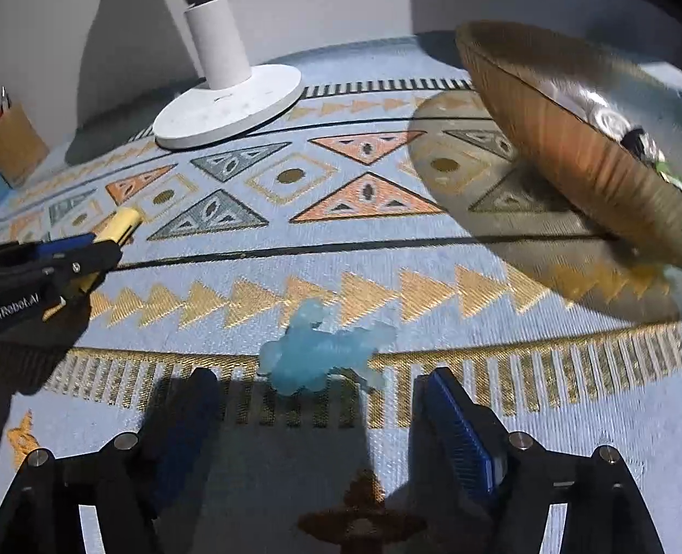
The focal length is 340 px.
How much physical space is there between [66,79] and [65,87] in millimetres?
16

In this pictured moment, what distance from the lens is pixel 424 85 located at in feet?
0.906

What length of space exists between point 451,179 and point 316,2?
0.913ft

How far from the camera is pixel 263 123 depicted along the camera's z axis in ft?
0.860

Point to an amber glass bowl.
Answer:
[587, 159]

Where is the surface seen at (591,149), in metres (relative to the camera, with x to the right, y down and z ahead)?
(0.094, -0.047, 0.093)

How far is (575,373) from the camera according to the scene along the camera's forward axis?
114mm

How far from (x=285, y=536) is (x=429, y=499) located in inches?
2.09

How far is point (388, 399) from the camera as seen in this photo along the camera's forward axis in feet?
0.399

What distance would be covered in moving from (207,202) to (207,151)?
74 mm

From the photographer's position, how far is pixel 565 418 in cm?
10.4

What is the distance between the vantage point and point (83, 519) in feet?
0.296

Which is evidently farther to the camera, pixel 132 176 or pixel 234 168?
pixel 132 176

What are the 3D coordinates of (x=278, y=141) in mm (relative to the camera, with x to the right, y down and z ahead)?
(-46, -105, 240)

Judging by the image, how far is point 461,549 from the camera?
82 millimetres

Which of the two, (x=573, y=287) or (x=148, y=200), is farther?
(x=148, y=200)

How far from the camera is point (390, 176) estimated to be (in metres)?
0.199

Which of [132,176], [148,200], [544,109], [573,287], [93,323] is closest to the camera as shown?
[544,109]
